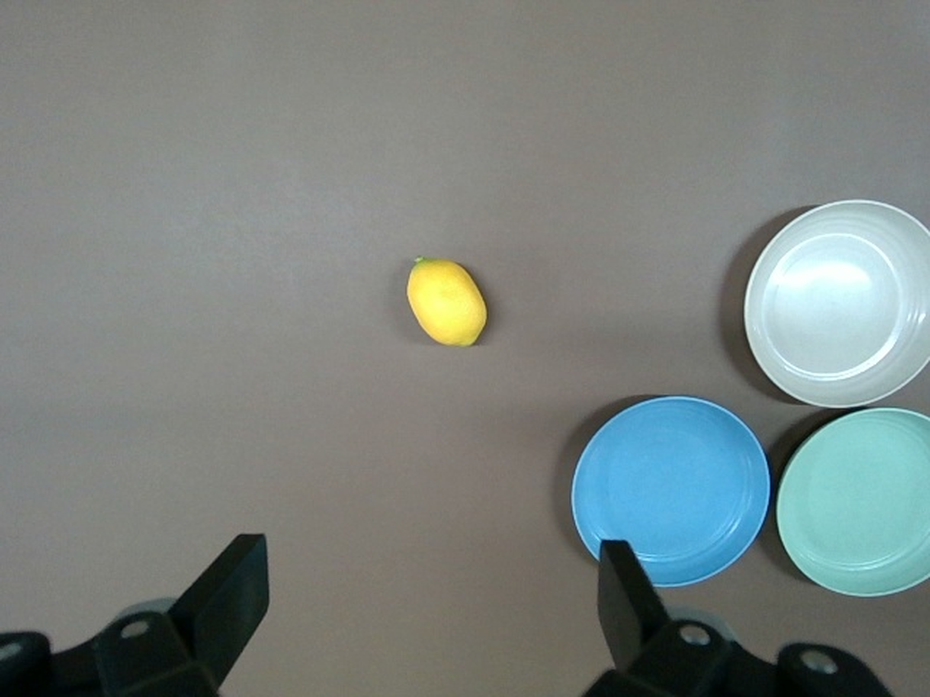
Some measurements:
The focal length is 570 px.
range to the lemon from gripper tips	349mm
